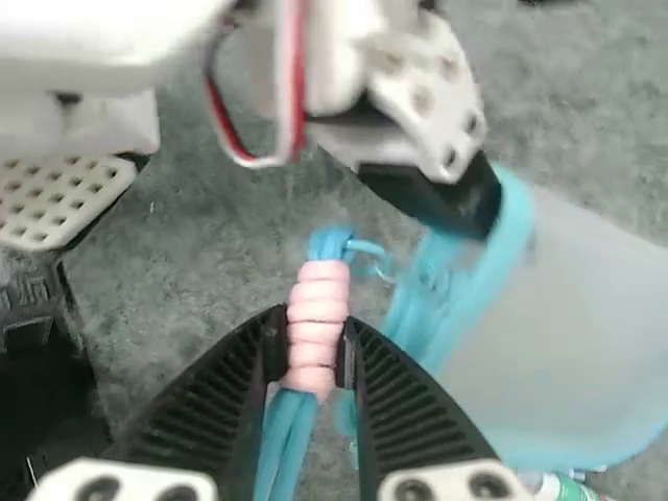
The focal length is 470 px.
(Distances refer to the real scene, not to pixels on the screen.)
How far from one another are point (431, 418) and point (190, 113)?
0.203 m

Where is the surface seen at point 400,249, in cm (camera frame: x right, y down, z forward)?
(3.1, -0.1, 25.8)

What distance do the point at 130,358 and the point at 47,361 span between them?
3.7 centimetres

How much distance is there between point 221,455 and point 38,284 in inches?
7.78

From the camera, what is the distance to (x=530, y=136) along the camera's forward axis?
27.0 centimetres

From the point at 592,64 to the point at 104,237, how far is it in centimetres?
28.6

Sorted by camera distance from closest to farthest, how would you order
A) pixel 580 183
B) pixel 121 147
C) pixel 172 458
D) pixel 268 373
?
1. pixel 172 458
2. pixel 268 373
3. pixel 121 147
4. pixel 580 183

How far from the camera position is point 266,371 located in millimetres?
119

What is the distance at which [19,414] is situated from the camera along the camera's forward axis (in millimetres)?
209

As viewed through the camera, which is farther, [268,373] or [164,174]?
[164,174]

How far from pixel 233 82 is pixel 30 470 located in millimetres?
215

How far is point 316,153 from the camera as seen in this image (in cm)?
24.9

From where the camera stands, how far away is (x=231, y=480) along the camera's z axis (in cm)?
7.9

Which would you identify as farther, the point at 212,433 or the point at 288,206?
the point at 288,206

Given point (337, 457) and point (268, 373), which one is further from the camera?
point (337, 457)

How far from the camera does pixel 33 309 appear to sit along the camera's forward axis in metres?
0.231

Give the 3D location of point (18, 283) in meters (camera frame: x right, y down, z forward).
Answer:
(-0.158, 0.016, 0.230)

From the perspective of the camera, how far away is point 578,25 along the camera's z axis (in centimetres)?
27.3

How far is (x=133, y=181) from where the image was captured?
23.8 cm

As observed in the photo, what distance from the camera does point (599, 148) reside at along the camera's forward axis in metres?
0.278

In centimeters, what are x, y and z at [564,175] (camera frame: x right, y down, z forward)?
(12.8, -4.4, 27.4)

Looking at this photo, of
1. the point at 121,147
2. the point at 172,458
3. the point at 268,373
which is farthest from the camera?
the point at 121,147

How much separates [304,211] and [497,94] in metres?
0.127
